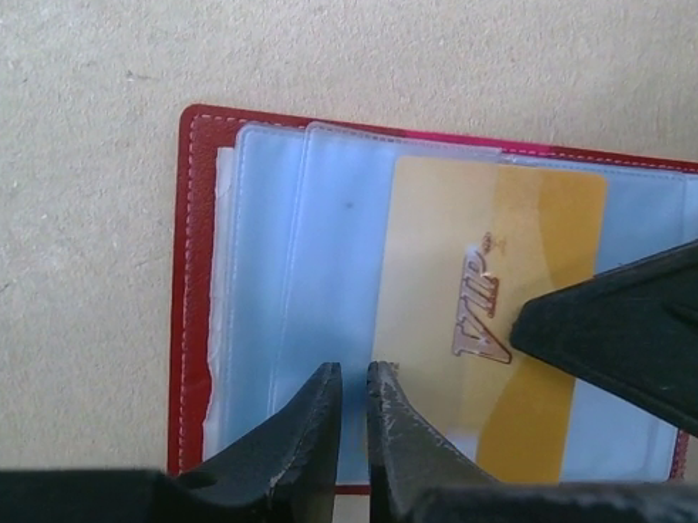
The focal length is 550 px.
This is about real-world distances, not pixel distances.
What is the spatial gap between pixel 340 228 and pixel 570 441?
0.316 ft

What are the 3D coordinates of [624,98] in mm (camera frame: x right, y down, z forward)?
(83, -49, 162)

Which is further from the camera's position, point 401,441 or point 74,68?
point 74,68

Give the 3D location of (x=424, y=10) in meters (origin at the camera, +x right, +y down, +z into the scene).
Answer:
(0.021, -0.069, 0.153)

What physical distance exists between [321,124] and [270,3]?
33mm

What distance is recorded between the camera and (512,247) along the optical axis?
15.3cm

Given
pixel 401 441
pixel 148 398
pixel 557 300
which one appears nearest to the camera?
pixel 401 441

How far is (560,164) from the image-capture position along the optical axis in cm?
15.7

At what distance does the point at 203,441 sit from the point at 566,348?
0.099m

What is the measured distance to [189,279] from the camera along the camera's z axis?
0.149 meters

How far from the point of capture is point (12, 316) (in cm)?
14.5

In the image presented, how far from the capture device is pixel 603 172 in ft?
0.529

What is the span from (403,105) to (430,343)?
66 millimetres

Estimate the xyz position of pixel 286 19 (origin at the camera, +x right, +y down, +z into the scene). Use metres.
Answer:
(-0.016, -0.064, 0.149)

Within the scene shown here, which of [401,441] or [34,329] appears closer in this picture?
[401,441]

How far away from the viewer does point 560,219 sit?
153 mm

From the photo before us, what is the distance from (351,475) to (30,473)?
0.135 meters

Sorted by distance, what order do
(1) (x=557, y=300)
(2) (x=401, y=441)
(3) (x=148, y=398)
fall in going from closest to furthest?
(2) (x=401, y=441)
(1) (x=557, y=300)
(3) (x=148, y=398)

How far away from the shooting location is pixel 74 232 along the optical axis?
0.145m

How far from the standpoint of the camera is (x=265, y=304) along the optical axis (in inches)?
5.93

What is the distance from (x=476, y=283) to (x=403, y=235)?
2.5 centimetres

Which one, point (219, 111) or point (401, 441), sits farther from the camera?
point (219, 111)

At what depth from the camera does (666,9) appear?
0.162 meters
